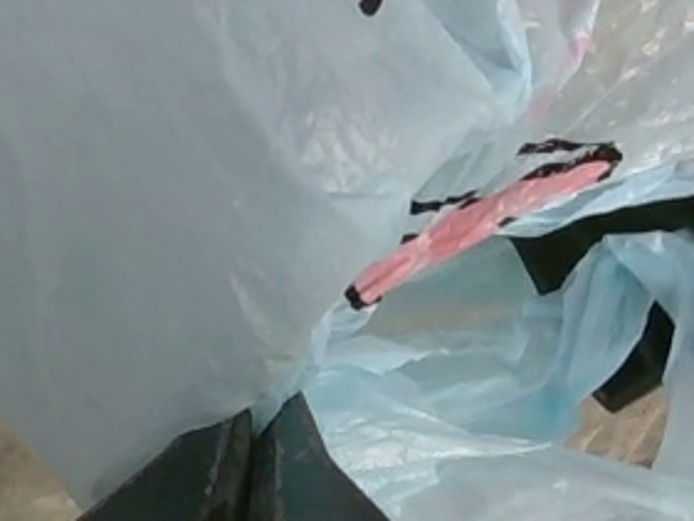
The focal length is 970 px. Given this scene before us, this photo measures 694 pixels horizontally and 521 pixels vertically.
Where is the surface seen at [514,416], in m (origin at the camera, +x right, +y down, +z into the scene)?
(0.032, 0.030, 0.185)

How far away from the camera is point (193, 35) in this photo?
12.9 centimetres

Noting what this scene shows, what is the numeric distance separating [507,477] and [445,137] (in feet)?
0.22

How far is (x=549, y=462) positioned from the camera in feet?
0.57

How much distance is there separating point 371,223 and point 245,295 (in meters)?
0.02

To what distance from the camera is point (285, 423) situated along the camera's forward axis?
0.12m

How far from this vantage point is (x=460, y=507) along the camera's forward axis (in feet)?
0.55

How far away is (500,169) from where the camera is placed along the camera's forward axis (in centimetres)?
14.9

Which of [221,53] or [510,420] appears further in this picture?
[510,420]

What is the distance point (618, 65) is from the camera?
0.15 metres

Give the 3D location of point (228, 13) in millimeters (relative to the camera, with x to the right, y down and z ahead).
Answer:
(-16, -33, 128)

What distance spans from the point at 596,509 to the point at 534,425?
0.75 inches

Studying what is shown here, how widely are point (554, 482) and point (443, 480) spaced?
0.02 m

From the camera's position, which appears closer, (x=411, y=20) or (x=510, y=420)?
(x=411, y=20)

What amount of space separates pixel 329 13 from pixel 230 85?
16mm

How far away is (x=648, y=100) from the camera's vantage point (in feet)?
0.53

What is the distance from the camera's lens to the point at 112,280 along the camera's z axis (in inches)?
5.42

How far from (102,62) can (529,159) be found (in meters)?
0.07

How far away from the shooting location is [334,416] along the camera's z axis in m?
0.16

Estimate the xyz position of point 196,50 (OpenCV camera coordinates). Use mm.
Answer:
(-20, -28, 129)
